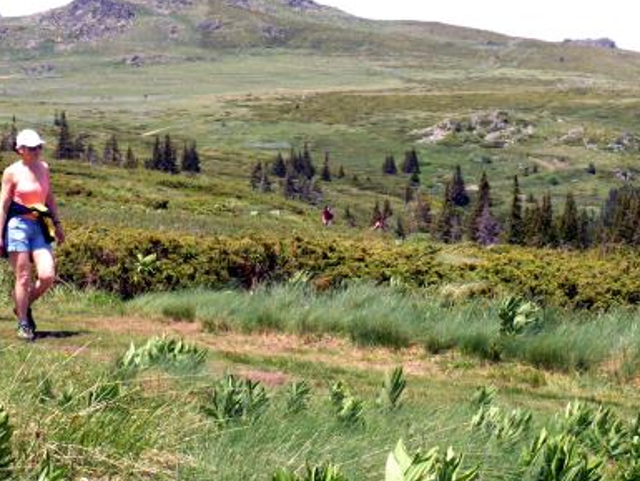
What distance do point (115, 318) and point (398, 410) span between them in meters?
7.18

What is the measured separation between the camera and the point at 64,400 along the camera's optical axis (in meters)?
5.40

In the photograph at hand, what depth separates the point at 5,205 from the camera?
10.1 meters

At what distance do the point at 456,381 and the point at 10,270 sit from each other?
7545mm

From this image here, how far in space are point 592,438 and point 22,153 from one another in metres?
6.65

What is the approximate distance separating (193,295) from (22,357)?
260 inches

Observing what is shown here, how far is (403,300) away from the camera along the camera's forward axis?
45.1ft

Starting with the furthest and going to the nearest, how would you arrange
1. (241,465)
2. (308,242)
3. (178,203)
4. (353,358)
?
(178,203)
(308,242)
(353,358)
(241,465)

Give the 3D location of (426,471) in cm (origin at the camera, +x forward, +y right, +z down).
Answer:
(423, 48, 104)

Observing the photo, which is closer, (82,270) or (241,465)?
(241,465)

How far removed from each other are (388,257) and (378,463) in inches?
519

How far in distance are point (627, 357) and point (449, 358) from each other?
7.15ft

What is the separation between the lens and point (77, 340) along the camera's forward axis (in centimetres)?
1046

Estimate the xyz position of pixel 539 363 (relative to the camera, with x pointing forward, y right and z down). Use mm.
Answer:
(12020, 2794, 1569)

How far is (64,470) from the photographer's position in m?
4.46

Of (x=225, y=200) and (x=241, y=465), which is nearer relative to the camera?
(x=241, y=465)

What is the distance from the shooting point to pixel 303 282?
1479 cm

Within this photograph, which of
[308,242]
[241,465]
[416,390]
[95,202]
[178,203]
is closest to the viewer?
[241,465]

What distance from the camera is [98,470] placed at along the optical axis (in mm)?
4654

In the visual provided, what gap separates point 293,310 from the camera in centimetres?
1328

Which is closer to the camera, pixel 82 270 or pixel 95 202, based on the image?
pixel 82 270

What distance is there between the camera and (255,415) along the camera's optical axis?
18.3 feet

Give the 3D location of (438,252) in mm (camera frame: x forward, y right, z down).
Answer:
(23253, 2908, 291)
